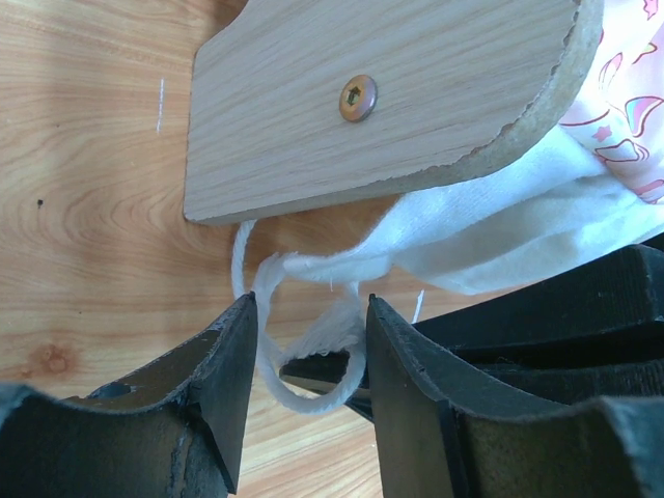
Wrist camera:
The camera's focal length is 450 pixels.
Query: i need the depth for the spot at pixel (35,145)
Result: The camera sees the spot at pixel (35,145) at a depth of 14.7 centimeters.
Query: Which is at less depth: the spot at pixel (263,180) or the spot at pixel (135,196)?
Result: The nearer to the camera, of the spot at pixel (263,180) and the spot at pixel (135,196), is the spot at pixel (263,180).
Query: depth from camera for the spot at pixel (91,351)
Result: From the lens, the spot at pixel (91,351) is about 15.6 centimeters away.
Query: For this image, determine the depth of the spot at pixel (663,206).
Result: From the lens, the spot at pixel (663,206) is about 20.9 centimeters away.
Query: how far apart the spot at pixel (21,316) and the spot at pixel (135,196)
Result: The direct distance between the spot at pixel (21,316) and the spot at pixel (135,196) works out to 5.7 centimeters.
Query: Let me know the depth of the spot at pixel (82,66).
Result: The spot at pixel (82,66) appears at a camera distance of 15.9 centimeters.
